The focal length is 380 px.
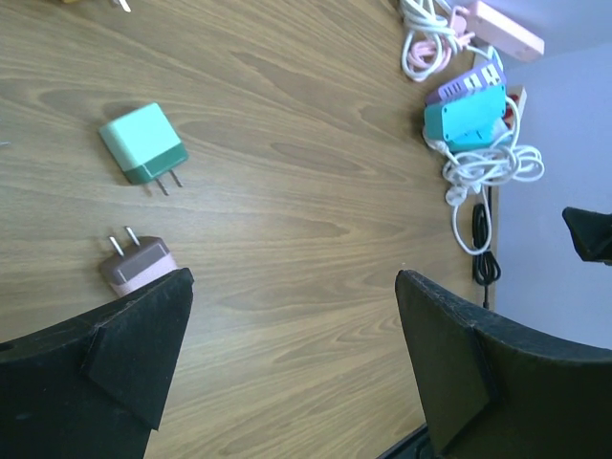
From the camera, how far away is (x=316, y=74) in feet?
1.342

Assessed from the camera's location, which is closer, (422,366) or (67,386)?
(67,386)

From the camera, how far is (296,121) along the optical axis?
38.9 centimetres

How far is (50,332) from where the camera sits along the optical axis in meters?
0.086

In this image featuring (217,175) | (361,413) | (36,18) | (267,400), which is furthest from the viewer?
(361,413)

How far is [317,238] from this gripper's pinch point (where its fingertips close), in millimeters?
269

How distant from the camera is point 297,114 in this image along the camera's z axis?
390 mm

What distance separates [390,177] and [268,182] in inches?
8.79

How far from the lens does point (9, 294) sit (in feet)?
0.727

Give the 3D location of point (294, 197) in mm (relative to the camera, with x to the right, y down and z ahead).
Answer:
(-15, -39, 389)

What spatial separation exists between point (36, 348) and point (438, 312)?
9.4 cm

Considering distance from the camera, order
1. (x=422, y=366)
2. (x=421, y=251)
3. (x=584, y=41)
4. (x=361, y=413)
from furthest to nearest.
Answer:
(x=584, y=41) > (x=421, y=251) > (x=361, y=413) > (x=422, y=366)

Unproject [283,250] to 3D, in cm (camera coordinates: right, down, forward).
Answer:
(-2.6, 1.5, 38.1)

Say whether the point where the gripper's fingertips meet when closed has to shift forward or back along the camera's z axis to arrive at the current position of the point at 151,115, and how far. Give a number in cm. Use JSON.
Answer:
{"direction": "forward", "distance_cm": 10.5}

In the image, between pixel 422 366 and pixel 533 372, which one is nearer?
pixel 533 372

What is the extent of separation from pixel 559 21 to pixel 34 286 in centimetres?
90.5

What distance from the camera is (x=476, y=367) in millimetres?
80

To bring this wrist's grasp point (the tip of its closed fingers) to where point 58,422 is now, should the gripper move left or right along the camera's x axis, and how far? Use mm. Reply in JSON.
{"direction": "left", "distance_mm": 43}

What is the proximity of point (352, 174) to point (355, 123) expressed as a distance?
0.063 metres

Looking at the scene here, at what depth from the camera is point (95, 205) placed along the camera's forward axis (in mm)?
254

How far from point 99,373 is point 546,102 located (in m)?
1.005

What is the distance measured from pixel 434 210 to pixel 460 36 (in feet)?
0.894

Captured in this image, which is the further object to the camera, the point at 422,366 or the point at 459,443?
the point at 422,366

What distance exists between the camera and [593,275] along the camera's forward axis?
2.513ft

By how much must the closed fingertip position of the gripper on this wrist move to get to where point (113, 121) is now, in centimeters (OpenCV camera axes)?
(-12.0, -8.9, 9.0)

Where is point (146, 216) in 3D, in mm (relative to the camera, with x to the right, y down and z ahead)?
(-121, -14, 279)

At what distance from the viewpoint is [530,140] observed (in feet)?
2.799
